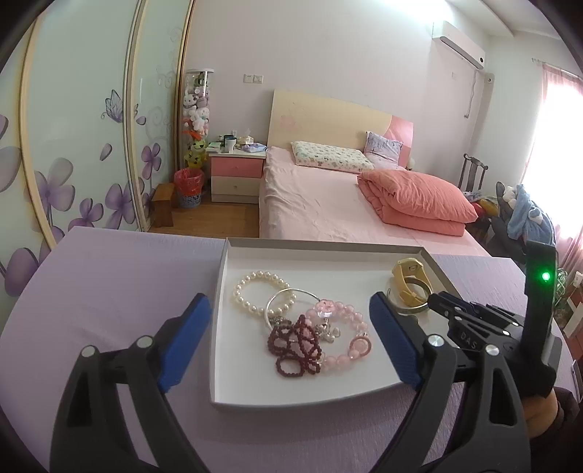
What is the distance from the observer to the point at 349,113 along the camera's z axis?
71.93 inches

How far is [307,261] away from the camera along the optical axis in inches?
12.39

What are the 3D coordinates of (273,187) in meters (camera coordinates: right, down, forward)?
(-0.100, -0.296, 1.291)

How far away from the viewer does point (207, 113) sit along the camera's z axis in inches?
63.85

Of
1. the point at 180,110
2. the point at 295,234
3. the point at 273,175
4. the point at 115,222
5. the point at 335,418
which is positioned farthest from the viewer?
the point at 180,110

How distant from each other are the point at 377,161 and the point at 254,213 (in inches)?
47.55

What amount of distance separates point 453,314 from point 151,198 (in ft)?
6.066

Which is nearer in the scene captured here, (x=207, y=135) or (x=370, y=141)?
(x=207, y=135)

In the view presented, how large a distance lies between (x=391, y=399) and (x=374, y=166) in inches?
76.49

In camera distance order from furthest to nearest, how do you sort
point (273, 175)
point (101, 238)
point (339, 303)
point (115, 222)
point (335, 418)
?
point (273, 175), point (115, 222), point (101, 238), point (339, 303), point (335, 418)

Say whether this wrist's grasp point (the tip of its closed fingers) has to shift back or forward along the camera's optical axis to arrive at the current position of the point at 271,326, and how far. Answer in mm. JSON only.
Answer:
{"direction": "forward", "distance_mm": 90}

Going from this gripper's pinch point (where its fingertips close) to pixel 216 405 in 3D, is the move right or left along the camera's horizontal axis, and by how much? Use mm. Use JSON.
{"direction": "left", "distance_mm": 55}

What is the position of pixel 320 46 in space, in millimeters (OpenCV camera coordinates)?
(266, -1742, 1467)

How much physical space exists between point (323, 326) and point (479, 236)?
2593 millimetres

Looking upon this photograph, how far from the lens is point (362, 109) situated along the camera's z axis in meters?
1.812

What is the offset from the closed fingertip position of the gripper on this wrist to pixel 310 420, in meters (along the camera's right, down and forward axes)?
(0.018, 0.127, 0.017)

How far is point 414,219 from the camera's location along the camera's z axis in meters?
1.093

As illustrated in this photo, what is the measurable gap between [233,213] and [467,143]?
305.5 cm

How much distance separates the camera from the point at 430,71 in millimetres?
1584

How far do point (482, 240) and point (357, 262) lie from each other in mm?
2455

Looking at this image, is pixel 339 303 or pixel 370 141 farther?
pixel 370 141

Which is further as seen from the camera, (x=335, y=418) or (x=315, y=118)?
(x=315, y=118)

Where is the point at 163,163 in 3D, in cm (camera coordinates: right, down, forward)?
(-108.9, -63.6, 162.2)

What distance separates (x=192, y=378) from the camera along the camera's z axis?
162 mm

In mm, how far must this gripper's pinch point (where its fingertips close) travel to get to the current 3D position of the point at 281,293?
136

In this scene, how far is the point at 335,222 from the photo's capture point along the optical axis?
1.059 metres

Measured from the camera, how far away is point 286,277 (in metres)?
0.290
